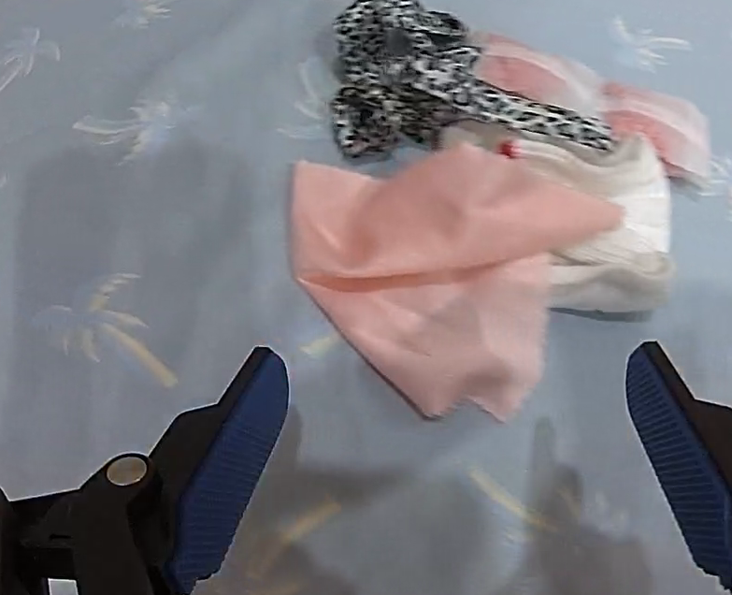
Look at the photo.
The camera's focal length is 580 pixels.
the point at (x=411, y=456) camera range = 6.7 in
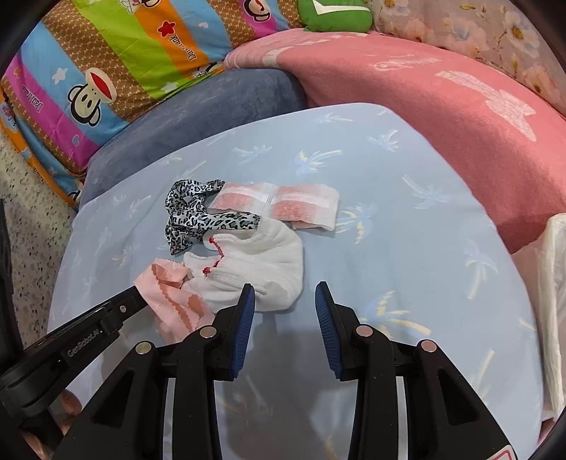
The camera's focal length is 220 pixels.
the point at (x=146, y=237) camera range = 8.6 in
